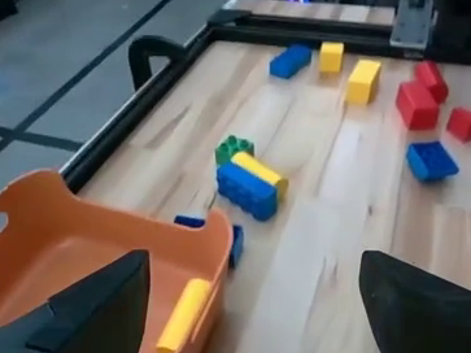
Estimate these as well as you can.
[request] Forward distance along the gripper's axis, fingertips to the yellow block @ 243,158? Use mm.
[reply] 327 millimeters.
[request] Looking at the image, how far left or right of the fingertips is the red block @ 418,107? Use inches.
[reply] Right: 8.4 inches.
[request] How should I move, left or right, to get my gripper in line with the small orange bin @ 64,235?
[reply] Left.
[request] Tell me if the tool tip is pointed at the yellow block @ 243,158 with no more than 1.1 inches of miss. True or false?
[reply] False.
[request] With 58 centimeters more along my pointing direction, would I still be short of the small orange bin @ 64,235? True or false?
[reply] False.
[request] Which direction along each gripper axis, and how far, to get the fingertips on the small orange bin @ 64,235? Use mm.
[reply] Left: 158 millimeters, down: 112 millimeters, forward: 265 millimeters.
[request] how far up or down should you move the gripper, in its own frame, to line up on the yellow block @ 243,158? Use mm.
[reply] Down: 53 millimeters.
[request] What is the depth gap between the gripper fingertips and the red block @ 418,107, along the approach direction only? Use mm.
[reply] 387 millimeters.
